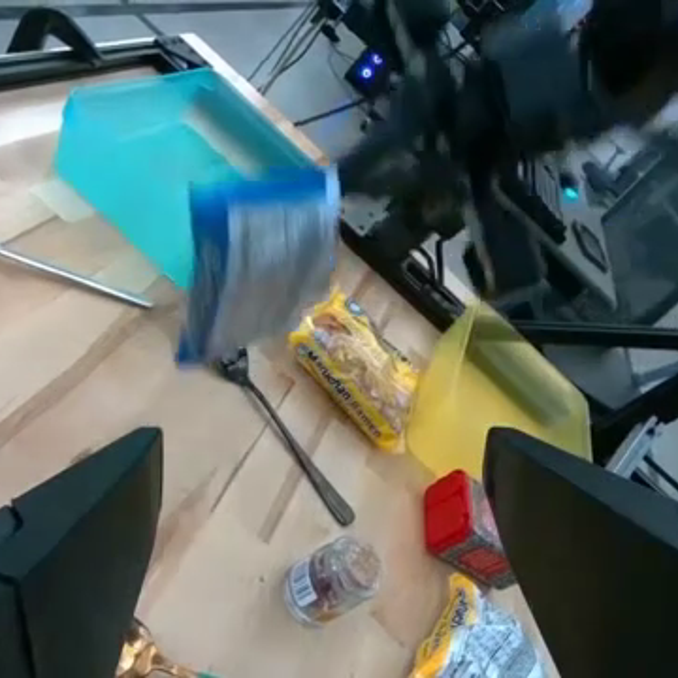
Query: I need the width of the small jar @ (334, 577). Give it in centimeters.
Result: I'd put it at 3.8 cm.
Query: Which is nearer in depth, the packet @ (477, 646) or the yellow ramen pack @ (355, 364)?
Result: I'd say the packet.
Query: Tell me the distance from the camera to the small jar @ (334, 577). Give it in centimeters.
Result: 36.1 cm, roughly.
